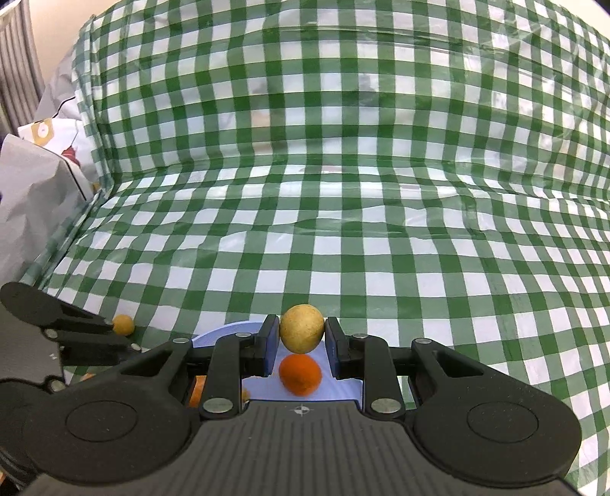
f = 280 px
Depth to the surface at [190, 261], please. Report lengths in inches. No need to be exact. 14
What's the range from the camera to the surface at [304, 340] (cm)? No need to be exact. 12
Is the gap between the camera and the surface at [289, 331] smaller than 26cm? Yes.
